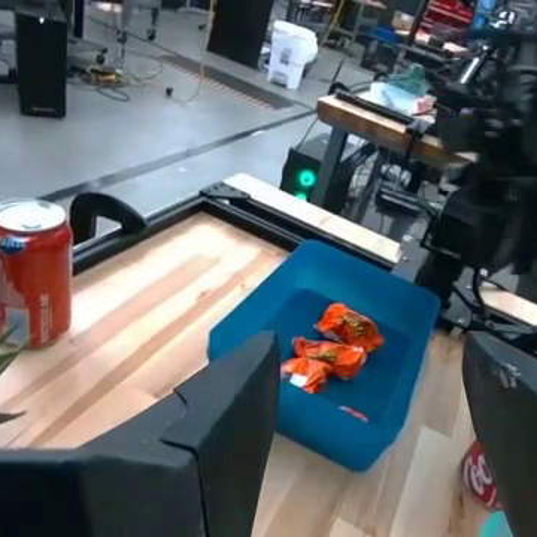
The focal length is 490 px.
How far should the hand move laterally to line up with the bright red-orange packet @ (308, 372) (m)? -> Left: 0.035 metres.
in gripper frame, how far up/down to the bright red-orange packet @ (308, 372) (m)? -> Down: 0.197 metres.
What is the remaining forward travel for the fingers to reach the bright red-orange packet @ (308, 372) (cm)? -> 31.4 centimetres.
